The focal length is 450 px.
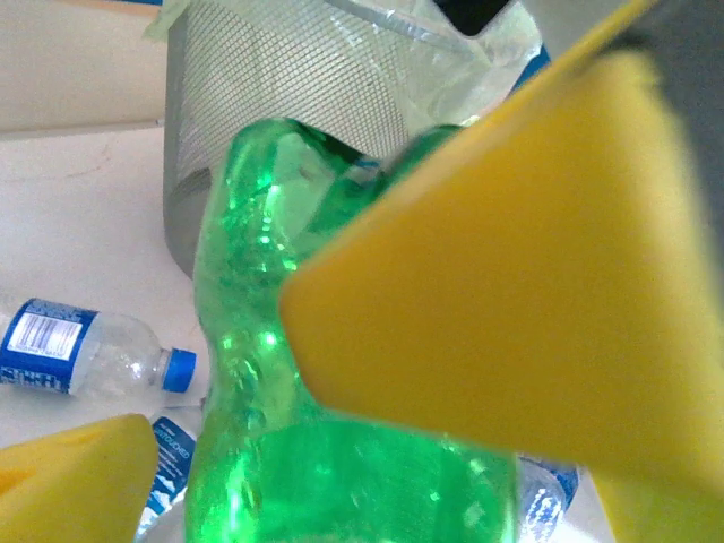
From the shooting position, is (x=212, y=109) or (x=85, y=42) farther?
(x=85, y=42)

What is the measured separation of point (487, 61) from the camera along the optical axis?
27.4cm

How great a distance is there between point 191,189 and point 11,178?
0.21 meters

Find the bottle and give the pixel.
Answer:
[260,339]

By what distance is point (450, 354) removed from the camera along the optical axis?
3.7 centimetres

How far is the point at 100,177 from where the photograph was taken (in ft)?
1.52

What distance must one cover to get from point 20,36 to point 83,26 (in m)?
0.06

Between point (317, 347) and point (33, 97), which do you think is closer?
point (317, 347)

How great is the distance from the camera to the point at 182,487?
0.25 meters

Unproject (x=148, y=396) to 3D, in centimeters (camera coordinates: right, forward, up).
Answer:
(-15.9, 32.8, -9.3)

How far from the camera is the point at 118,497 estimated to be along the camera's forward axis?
0.268ft

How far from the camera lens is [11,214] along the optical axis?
39.1 cm

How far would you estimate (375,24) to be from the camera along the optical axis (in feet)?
0.75

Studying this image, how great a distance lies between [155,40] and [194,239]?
15.4 cm

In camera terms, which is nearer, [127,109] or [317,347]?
[317,347]

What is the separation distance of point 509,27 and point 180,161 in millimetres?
256

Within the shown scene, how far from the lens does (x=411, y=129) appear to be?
29.7 centimetres

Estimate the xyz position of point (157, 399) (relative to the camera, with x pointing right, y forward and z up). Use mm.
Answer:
(-152, 329, -96)
